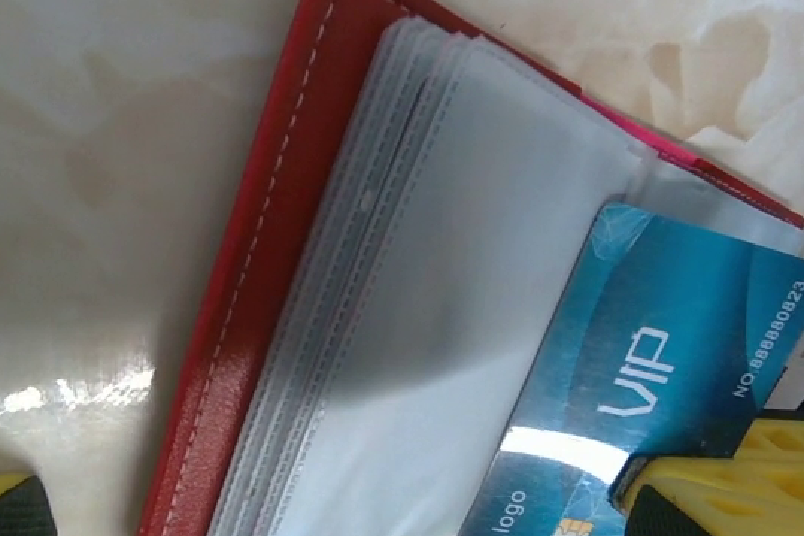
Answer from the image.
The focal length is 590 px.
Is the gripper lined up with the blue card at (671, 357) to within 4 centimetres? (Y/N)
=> N
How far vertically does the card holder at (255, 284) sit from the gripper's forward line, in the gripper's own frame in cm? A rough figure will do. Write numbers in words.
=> three centimetres up
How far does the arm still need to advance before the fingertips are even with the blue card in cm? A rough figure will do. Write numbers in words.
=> three centimetres
